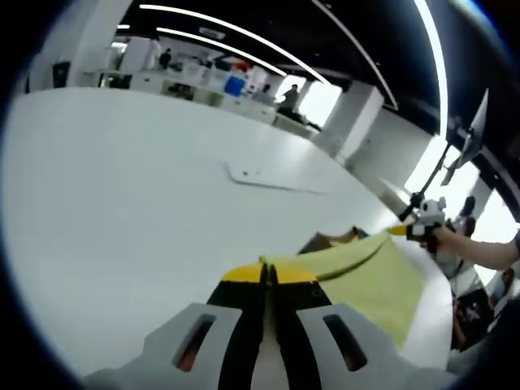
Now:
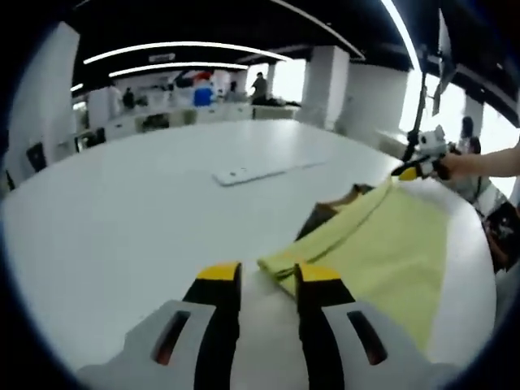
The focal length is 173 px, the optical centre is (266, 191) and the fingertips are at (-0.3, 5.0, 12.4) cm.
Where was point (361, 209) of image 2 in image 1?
[354, 251]
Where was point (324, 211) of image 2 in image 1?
[321, 242]
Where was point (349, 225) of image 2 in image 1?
[340, 262]
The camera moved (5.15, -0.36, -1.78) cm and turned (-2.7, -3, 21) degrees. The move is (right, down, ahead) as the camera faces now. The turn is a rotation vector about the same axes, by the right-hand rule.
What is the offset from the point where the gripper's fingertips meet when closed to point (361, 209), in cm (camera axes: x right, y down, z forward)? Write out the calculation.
Same point in image 1: (354, 251)
Lens distortion: too large to triangulate
Depth ≈ 24.5 cm
Right of the camera ≈ 15.0 cm
Down from the camera ≈ 2.9 cm
Offset = (right, down, depth) − fingertips = (15.0, 2.9, 24.5) − (-0.3, 5.0, 12.4) = (15.3, -2.1, 12.1) cm
Between the fingers? no
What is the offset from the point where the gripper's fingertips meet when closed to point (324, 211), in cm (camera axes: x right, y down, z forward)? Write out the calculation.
Same point in image 1: (321, 242)
Lens distortion: too large to triangulate
Depth ≈ 23.9 cm
Right of the camera ≈ 8.3 cm
Down from the camera ≈ 3.0 cm
Offset = (right, down, depth) − fingertips = (8.3, 3.0, 23.9) − (-0.3, 5.0, 12.4) = (8.6, -2.0, 11.5) cm
Between the fingers? no
